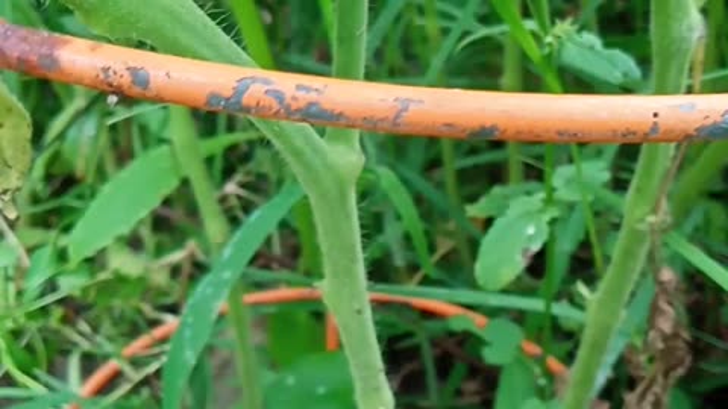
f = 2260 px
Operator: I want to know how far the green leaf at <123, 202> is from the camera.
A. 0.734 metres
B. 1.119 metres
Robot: B. 1.119 metres
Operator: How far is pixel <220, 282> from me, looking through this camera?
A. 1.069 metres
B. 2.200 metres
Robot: A. 1.069 metres
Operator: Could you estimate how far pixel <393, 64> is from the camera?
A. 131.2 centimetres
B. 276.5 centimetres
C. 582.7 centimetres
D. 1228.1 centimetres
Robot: A. 131.2 centimetres
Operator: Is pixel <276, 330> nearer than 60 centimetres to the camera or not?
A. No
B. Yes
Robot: A. No
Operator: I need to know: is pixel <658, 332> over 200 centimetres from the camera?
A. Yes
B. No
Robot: B. No
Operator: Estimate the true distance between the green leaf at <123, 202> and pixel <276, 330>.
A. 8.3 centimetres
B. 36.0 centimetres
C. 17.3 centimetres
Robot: C. 17.3 centimetres
